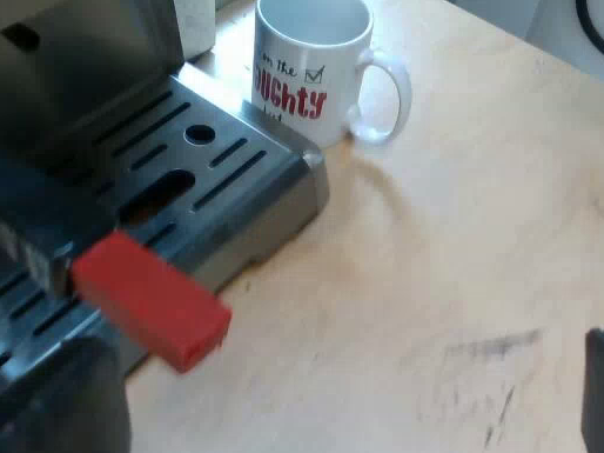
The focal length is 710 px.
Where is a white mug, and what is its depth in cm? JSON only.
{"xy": [314, 26], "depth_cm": 52.9}
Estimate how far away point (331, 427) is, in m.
0.39
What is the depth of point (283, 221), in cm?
44.1
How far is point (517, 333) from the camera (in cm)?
44.9
